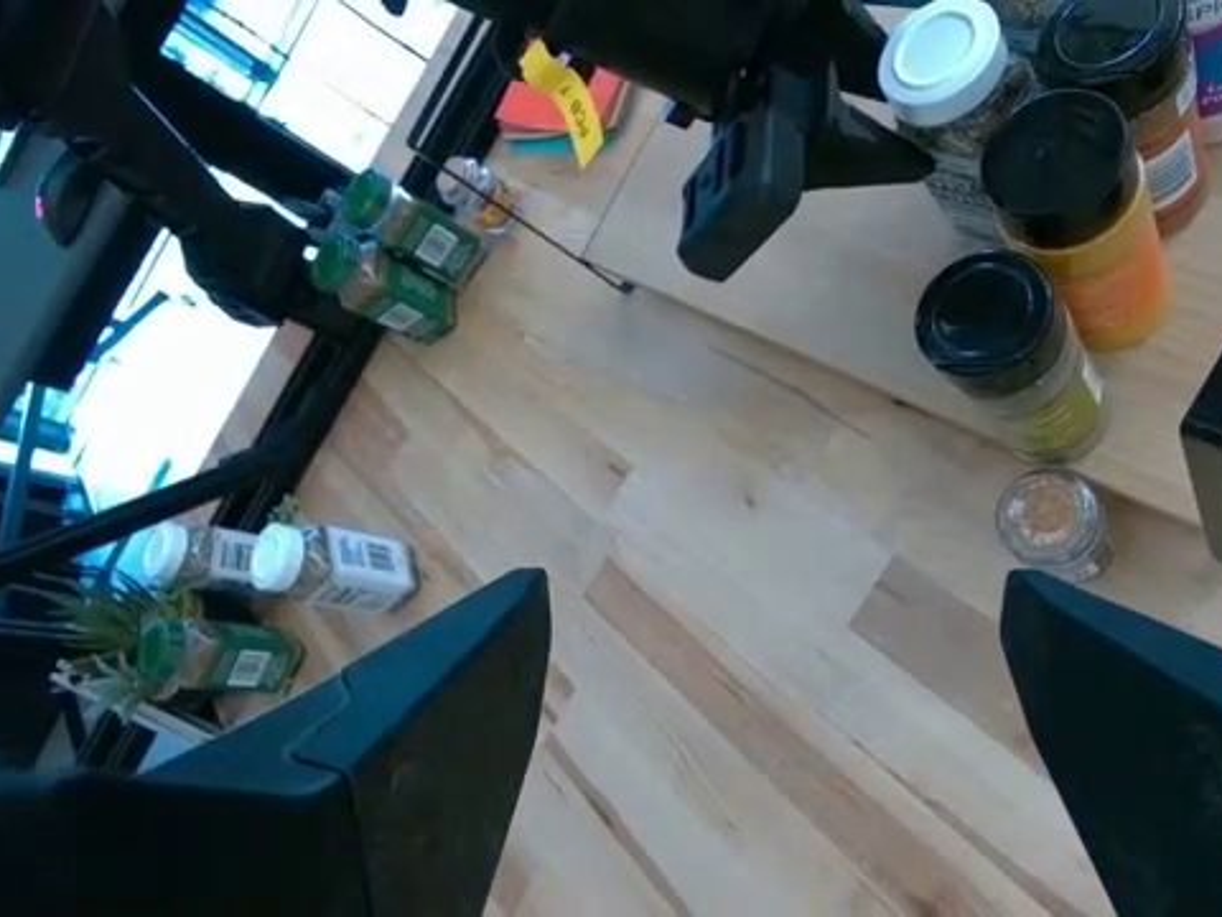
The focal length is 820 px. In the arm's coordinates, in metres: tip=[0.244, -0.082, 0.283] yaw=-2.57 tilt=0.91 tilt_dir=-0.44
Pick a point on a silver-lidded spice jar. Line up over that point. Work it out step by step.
Silver-lidded spice jar: pixel (955, 80)
Spot straight below the gripper: (1130, 722)
Gap right in the picture: about 0.002 m
Gap up in the picture: about 0.207 m
Picture right, in the arm's axes = (cos(yaw), sin(yaw)) = (cos(-2.57), sin(-2.57)) = (-0.841, -0.541)
Picture up, in the arm's axes = (-sin(yaw), cos(yaw)) = (0.541, -0.841)
Move = gap right * picture right + gap up * picture up = 0.002 * (-0.841, -0.541) + 0.207 * (0.541, -0.841) = (0.110, -0.175) m
Target = tip + move = (0.244, -0.082) + (0.110, -0.175) = (0.354, -0.257) m
Length of the move = sqrt(0.110^2 + (-0.175)^2) = 0.207 m
Lined up before the move (within 0.02 m)? 0.207 >= 0.02, so no
